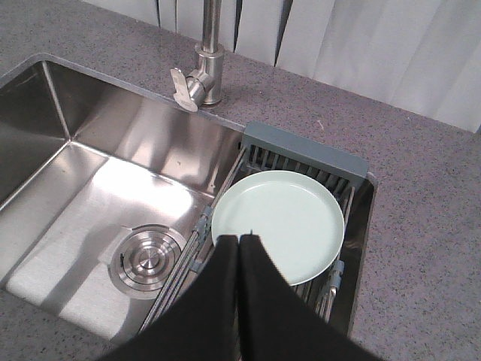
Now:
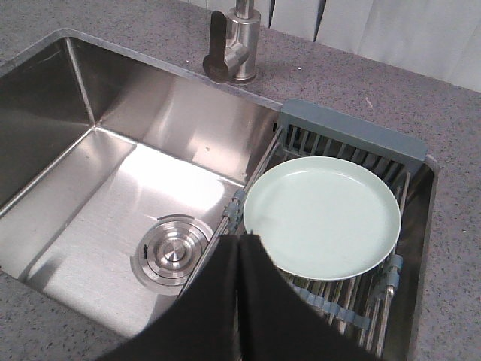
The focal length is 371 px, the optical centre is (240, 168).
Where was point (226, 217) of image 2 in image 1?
[195, 232]
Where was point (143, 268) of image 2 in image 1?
[120, 275]
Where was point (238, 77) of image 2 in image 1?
[206, 102]
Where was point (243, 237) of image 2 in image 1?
on the gripper
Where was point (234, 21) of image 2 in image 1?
[201, 55]
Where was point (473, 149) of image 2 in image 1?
[407, 166]
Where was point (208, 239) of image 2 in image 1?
[181, 247]
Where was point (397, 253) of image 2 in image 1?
[340, 258]
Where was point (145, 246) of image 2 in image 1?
[121, 255]
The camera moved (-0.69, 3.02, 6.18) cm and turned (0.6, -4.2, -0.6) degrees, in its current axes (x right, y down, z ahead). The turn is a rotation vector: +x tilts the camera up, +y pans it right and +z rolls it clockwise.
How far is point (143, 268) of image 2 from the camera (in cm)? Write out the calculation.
Match in image 1: (120, 275)
Lens distortion: small
Without the rotation = (120, 275) rotated by (-0.6, 4.2, 0.6) degrees = (148, 276)
Disparity in y = 276 - 268 = 8 px, too small to triangulate
Estimated depth: about 56.7 cm
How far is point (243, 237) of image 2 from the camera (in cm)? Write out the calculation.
Match in image 1: it moves with the camera, so can't triangulate
Estimated depth: about 11.4 cm
